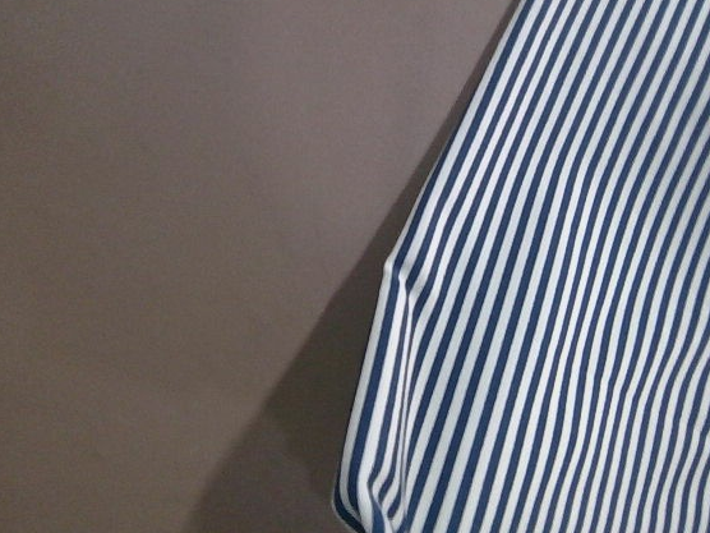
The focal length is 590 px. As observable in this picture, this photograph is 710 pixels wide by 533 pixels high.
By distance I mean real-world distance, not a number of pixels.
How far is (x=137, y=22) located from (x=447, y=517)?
0.225 metres

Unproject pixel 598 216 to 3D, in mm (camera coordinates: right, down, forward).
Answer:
(102, -21, 251)

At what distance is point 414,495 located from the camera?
0.743 feet

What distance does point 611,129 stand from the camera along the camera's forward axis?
254 mm

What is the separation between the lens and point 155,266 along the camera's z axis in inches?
8.99

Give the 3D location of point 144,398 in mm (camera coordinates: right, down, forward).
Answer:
(-80, 50, 227)

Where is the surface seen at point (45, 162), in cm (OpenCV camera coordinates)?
(-11.9, -4.0, 22.5)

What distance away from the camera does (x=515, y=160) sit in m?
0.242

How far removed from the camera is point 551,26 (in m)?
0.246

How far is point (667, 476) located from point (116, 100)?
0.904 ft

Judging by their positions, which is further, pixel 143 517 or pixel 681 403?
pixel 681 403

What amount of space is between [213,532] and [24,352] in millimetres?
99

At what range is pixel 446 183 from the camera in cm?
23.7

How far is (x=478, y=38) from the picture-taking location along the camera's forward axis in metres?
0.241

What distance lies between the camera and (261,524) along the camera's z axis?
22.9 centimetres

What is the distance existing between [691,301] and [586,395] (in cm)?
6.5

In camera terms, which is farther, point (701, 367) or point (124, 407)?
point (701, 367)

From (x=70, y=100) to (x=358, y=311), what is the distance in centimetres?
13.8

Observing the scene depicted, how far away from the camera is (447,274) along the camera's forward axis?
0.766ft

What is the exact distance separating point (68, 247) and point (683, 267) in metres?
0.255

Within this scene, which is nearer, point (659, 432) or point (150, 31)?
point (150, 31)
